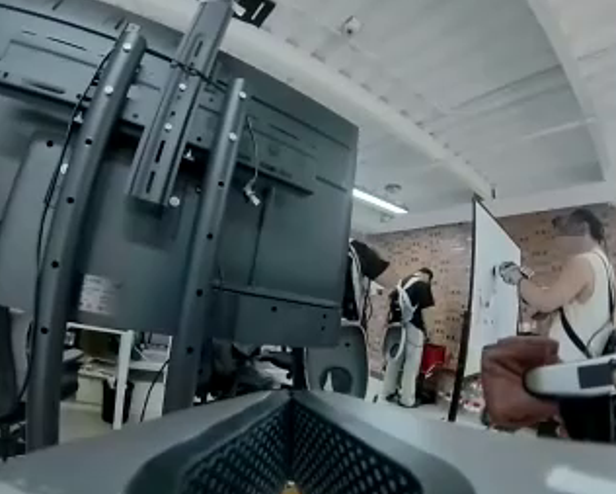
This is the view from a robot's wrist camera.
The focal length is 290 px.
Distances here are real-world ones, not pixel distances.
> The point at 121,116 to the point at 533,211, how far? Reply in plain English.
Around 397cm, point to point.
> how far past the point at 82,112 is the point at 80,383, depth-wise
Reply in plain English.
The point at 80,383 sits 134cm further back.
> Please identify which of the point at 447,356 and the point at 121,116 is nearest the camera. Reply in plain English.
The point at 121,116, it seems.
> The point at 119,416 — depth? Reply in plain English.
I'd say 152cm.
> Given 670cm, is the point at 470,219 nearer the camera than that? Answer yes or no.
Yes.
